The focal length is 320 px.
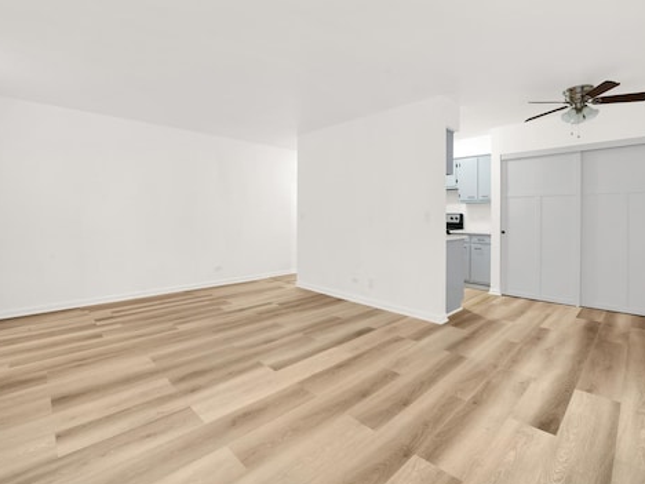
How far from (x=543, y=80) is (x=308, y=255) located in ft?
13.4

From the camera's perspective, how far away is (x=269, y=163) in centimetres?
665

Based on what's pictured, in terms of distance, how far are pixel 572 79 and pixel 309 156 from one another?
3.78 metres

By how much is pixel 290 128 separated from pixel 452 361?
167 inches

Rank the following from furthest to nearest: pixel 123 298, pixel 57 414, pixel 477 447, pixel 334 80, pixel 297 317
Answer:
pixel 123 298 > pixel 297 317 > pixel 334 80 > pixel 57 414 > pixel 477 447

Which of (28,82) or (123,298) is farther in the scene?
(123,298)

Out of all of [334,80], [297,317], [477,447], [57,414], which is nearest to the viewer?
[477,447]

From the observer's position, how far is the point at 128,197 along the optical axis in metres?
5.00

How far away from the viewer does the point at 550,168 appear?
15.1 feet

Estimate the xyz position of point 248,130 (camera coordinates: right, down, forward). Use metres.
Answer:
(-1.24, -1.93, 5.48)

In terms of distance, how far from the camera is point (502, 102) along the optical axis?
12.8 feet

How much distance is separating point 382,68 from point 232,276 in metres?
4.55

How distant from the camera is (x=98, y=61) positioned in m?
3.05

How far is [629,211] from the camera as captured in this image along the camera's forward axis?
409cm

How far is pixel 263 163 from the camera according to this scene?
6.56 metres

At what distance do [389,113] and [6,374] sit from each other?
4721 mm

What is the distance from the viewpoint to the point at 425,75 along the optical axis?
3208mm

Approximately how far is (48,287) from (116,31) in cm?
354

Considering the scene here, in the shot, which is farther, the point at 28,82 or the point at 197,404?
the point at 28,82

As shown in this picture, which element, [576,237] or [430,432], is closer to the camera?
[430,432]

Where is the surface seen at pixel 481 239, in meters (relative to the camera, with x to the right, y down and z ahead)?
(2.77, -0.07, 5.53)

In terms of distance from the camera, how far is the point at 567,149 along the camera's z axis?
14.4 ft

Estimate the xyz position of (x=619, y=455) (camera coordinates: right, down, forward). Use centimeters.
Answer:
(156, 111, 172)
